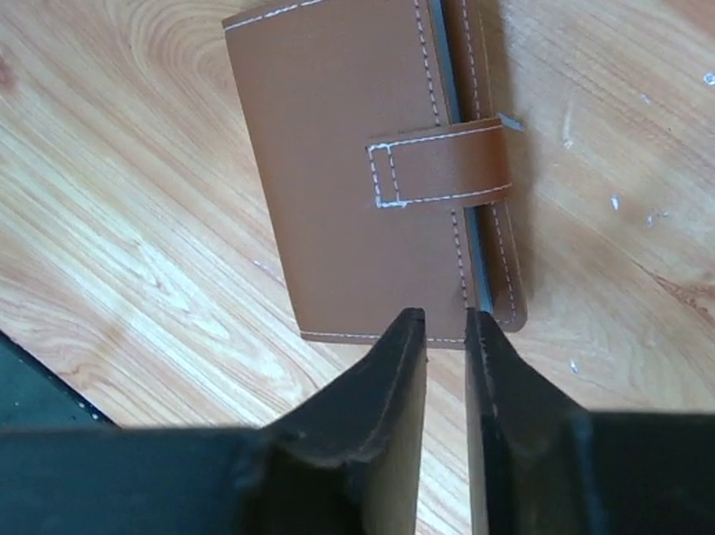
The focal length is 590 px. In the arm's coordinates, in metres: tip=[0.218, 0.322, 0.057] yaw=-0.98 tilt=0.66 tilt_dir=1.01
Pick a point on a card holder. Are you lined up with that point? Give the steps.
Card holder: at (358, 57)
Where the gripper would land, going straight down: (446, 296)
Offset right in the image ≈ -0.025 m
Offset up in the image ≈ 0.066 m
Image right, in the arm's axes = (cos(yaw), sin(yaw)) = (cos(-0.98), sin(-0.98)) = (0.557, -0.830)
Image up, in the arm's axes = (-sin(yaw), cos(yaw)) = (0.830, 0.557)
Move = offset right × image right + offset up × image up = -0.025 × (0.557, -0.830) + 0.066 × (0.830, 0.557) = (0.041, 0.058) m
New position = tip + move = (0.218, 0.322) + (0.041, 0.058) = (0.259, 0.380) m
Length of the move = √(0.041² + 0.058²) = 0.071 m
Lined up (within 0.02 m)? 0.071 ≥ 0.02, so no
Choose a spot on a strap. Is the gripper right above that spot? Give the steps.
Strap: at (443, 166)
Where the gripper would land, going straight down: (446, 296)
Offset right in the image ≈ 0.000 m
Offset up in the image ≈ 0.037 m
Image right, in the arm's axes = (cos(yaw), sin(yaw)) = (cos(-0.98), sin(-0.98)) = (0.557, -0.830)
Image up, in the arm's axes = (-sin(yaw), cos(yaw)) = (0.830, 0.557)
Move = offset right × image right + offset up × image up = 0.000 × (0.557, -0.830) + 0.037 × (0.830, 0.557) = (0.031, 0.021) m
New position = tip + move = (0.218, 0.322) + (0.031, 0.021) = (0.249, 0.343) m
Length of the move = √(0.031² + 0.021²) = 0.037 m
Lined up (within 0.02 m)? 0.037 ≥ 0.02, so no
